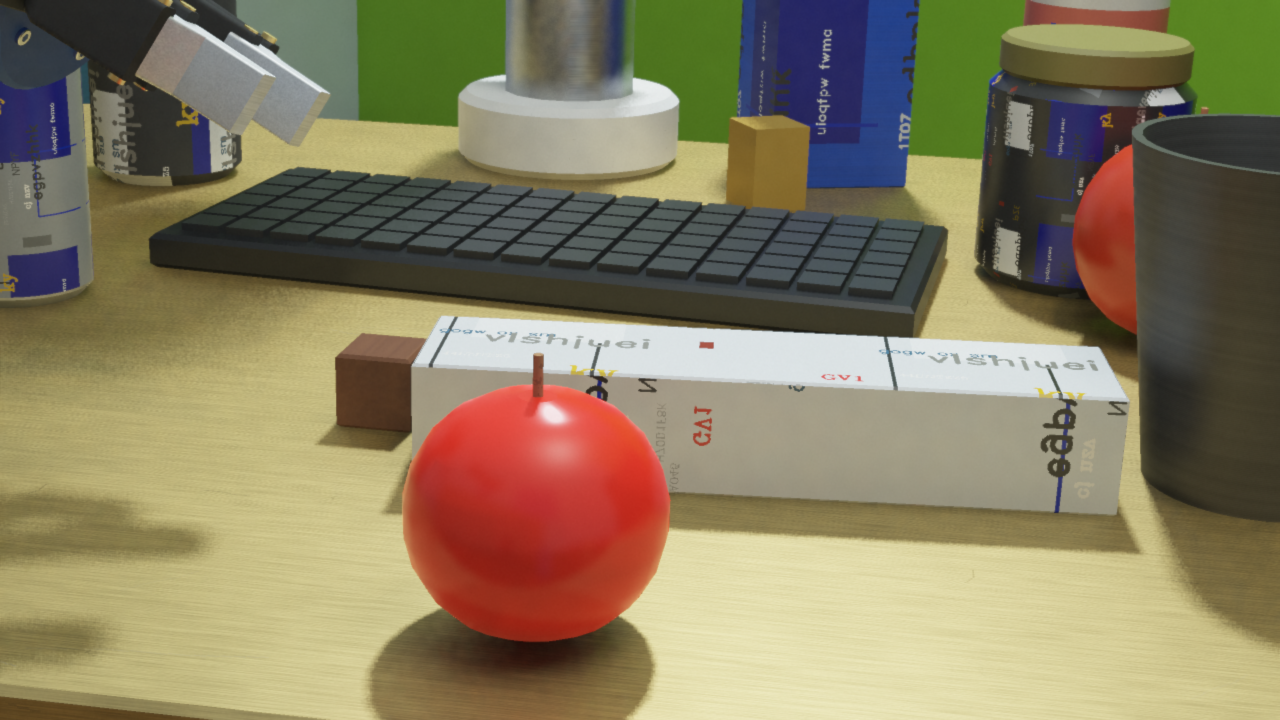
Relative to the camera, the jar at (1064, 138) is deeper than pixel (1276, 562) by 21.5 centimeters.
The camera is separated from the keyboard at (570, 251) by 71.5 centimeters.
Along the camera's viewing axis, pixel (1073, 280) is 72.7 centimeters out.
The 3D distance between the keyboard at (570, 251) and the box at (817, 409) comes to 21.7 centimeters.
